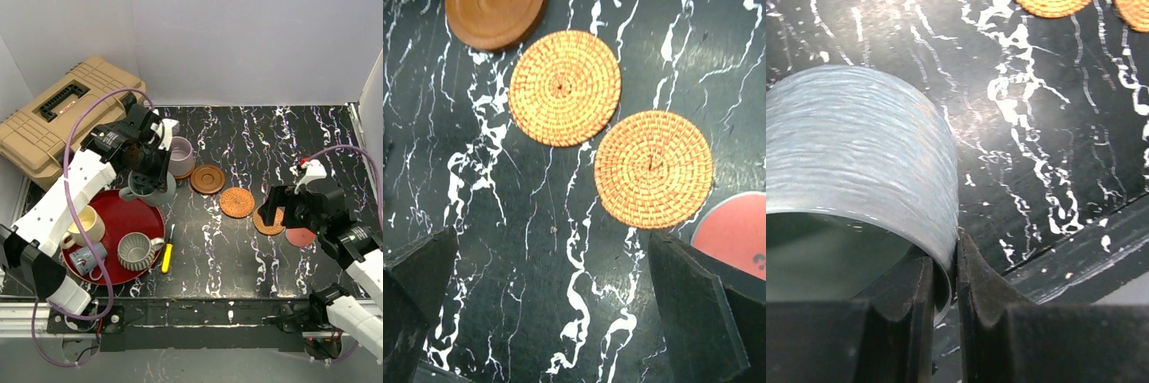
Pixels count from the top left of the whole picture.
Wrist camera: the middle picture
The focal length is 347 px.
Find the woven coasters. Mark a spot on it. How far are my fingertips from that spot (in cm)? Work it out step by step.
Where the fingertips would meet: pixel (548, 236), depth ≈ 14.9 cm
Woven coasters: pixel (653, 168), depth ≈ 28.8 cm
Forward = object depth - fingertip depth = 28.8 - 14.9 = 13.9 cm
Right of the fingertips ≈ 8.0 cm
Down from the fingertips ≈ -3.9 cm
Straight-line distance = √(forward² + right² + down²) = √(13.9² + 8.0² + (-3.9)²) = 16.5 cm
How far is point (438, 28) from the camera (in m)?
0.365
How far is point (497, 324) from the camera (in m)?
0.329
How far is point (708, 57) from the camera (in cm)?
28.4
